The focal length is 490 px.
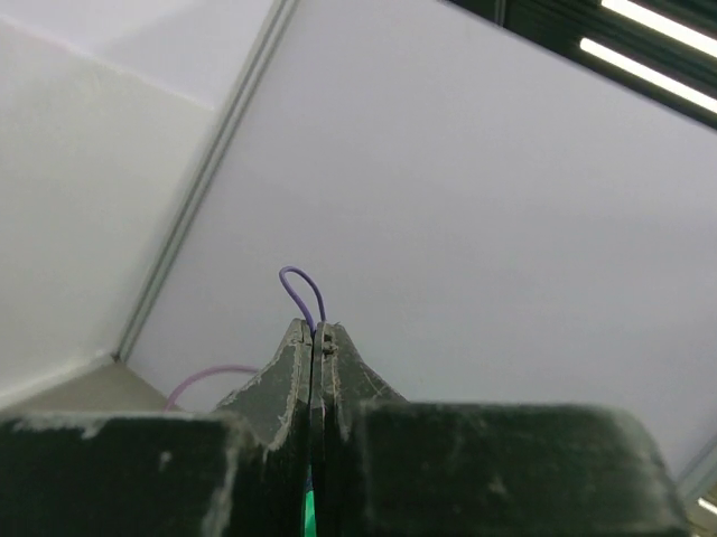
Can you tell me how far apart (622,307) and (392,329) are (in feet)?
1.287

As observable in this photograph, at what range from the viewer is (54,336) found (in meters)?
0.832

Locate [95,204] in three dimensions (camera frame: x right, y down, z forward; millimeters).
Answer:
(-419, -103, 746)

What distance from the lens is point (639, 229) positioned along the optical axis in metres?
0.819

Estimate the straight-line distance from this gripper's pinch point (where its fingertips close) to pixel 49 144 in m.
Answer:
0.633

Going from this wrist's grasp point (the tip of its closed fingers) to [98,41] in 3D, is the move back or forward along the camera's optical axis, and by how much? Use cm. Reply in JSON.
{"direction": "forward", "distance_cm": 44.4}

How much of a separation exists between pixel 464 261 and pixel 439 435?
873 millimetres

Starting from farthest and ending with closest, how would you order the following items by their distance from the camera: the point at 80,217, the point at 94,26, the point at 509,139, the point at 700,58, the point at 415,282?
the point at 700,58 → the point at 415,282 → the point at 509,139 → the point at 80,217 → the point at 94,26

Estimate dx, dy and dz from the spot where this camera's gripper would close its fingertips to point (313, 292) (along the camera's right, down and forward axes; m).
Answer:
(-0.077, 0.029, 0.803)

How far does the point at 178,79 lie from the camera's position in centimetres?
76.6

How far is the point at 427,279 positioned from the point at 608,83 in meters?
0.434

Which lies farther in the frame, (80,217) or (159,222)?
(159,222)

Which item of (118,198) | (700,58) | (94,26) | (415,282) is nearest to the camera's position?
(94,26)

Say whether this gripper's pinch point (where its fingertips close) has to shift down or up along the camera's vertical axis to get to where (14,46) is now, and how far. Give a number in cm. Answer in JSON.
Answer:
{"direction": "up", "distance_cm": 26.2}

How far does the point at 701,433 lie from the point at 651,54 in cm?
314.1

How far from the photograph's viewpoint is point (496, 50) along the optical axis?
834mm

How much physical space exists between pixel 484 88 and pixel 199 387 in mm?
819

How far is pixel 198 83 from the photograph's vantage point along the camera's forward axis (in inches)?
32.14

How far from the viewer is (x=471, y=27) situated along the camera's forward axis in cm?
83.8

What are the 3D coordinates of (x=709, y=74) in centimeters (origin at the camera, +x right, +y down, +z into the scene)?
(216.4, -120.0, 310.5)

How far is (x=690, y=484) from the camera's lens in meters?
0.829

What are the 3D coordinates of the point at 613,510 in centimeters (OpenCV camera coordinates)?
(1.6, 1.5, 3.1)

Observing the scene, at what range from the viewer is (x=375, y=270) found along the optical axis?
0.924m

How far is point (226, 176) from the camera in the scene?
969mm

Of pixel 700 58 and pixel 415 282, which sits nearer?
pixel 415 282

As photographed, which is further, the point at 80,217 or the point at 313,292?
the point at 313,292

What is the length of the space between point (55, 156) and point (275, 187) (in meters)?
0.405
